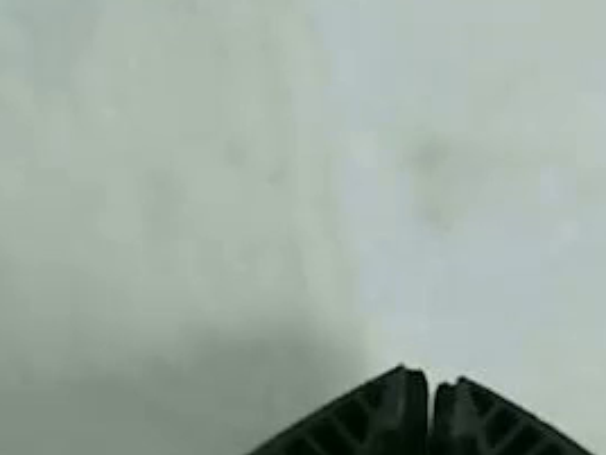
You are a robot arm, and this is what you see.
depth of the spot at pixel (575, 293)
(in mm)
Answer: Its depth is about 153 millimetres.
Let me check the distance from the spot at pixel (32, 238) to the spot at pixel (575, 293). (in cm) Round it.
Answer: About 8 centimetres, straight-line.
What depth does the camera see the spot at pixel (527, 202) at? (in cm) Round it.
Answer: Around 16 centimetres.
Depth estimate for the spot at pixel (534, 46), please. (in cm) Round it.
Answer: 16 centimetres from the camera.
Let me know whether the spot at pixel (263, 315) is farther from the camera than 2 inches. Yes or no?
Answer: Yes
